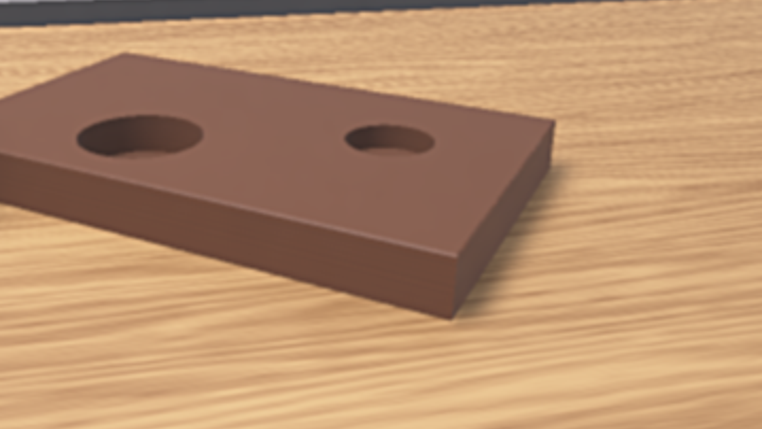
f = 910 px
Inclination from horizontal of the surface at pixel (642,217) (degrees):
0°
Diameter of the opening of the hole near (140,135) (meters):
0.044 meters
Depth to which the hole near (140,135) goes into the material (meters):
0.015 meters
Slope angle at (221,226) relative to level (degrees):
90°
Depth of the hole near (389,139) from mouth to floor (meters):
0.009 meters
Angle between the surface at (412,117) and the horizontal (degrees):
2°
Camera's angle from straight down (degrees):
65°
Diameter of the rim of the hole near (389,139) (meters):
0.032 meters
